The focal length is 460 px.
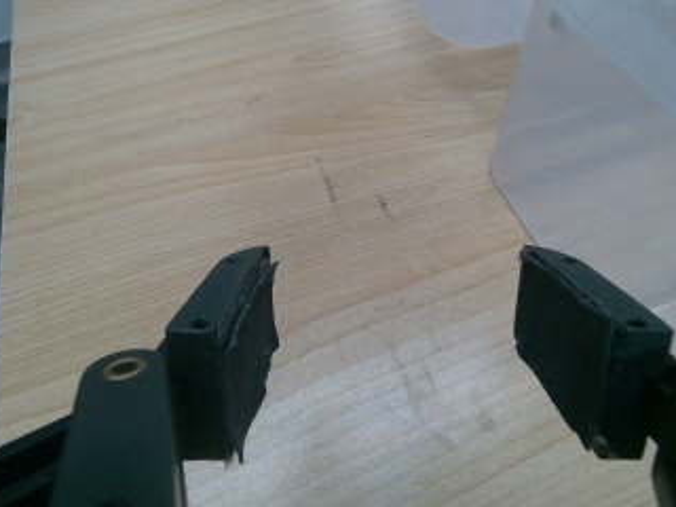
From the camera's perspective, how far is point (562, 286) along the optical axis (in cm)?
8.3

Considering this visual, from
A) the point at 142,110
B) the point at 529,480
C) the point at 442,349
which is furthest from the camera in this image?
the point at 142,110

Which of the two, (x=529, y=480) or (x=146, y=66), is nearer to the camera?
(x=529, y=480)

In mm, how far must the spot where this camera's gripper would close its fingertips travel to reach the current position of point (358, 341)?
70

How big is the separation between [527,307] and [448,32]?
186mm

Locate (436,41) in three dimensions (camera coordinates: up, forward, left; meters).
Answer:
(0.128, 0.274, -0.059)

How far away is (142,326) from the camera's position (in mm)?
185

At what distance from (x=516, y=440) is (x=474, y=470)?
0.018 meters

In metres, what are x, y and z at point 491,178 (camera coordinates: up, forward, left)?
(0.036, 0.216, -0.073)

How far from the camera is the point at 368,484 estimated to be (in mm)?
151

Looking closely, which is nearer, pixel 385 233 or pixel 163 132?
pixel 385 233

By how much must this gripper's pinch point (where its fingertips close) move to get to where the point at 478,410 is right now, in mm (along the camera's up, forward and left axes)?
(-49, 48, -37)

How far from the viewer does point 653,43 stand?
10.9 centimetres

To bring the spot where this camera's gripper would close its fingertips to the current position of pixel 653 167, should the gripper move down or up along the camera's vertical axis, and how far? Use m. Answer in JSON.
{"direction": "up", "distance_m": 0.031}

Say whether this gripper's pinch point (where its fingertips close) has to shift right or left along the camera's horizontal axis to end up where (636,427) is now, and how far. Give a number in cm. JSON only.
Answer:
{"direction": "right", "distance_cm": 3.5}

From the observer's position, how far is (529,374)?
0.166 m

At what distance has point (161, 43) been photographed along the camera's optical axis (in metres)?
0.285

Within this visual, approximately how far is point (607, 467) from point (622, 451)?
0.312ft

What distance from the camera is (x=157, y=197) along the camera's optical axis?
220 millimetres

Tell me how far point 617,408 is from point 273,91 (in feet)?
0.761

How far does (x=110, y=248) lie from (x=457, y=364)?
15.6 cm

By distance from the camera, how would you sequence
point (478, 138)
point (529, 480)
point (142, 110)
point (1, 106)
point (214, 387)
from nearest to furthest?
point (214, 387) < point (529, 480) < point (478, 138) < point (142, 110) < point (1, 106)

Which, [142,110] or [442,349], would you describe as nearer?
[442,349]

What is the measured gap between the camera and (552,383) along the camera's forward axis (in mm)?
88

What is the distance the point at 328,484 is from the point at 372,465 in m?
0.016

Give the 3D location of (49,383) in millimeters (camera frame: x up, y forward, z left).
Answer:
(-49, 175, 109)

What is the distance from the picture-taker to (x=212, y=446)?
2.88 inches
